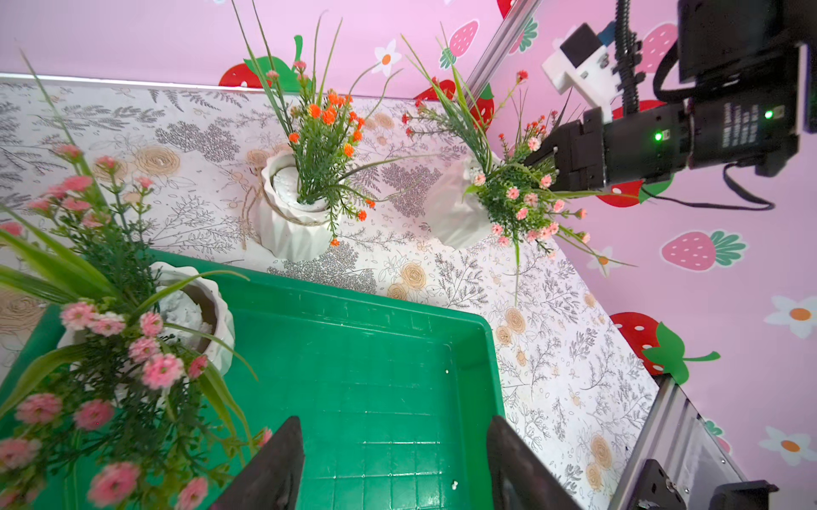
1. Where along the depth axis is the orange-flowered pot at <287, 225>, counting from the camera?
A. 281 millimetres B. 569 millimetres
A.
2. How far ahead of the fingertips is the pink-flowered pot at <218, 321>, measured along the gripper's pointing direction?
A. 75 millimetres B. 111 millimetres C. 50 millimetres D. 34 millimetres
B.
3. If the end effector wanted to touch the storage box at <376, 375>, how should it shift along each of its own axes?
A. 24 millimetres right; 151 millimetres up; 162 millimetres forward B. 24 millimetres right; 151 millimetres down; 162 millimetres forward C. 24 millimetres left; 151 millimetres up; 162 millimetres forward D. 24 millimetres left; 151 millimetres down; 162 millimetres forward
D.
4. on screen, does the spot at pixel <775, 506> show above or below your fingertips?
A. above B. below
B.
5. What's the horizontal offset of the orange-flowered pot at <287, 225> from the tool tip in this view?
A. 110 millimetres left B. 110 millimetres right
A.
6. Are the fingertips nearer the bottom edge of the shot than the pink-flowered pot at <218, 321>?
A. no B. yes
B.
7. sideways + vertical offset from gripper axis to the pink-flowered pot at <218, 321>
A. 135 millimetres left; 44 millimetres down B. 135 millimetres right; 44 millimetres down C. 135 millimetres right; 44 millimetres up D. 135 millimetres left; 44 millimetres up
A.
